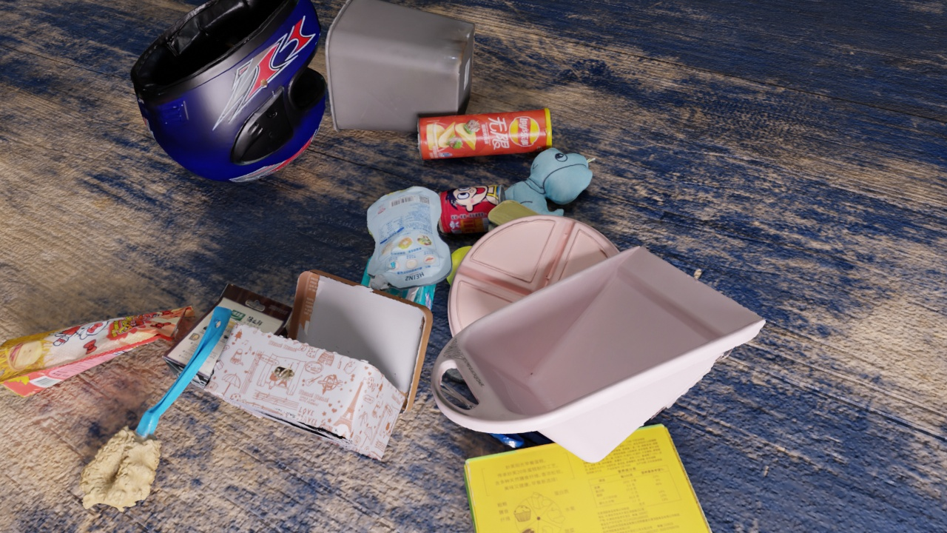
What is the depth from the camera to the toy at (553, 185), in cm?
102.7
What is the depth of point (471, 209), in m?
0.94
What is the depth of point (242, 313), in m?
0.82
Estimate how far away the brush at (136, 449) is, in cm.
76.4
